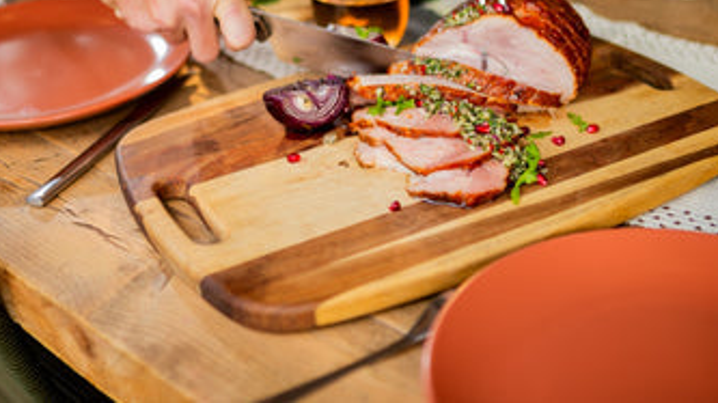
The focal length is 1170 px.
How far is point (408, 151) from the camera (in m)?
0.827
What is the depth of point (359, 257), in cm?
75.8
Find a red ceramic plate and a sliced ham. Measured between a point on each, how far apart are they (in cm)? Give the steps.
Red ceramic plate: pixel (26, 67), depth ≈ 98.8 cm
Sliced ham: pixel (518, 42), depth ≈ 92.7 cm
Difference across the image ≈ 40.6 cm
Depth difference = 98.8 − 92.7 = 6.1 cm
Distance = √(difference across the image² + depth difference²) = √(40.6² + 6.1²) = 41.1 cm
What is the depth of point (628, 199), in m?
0.799
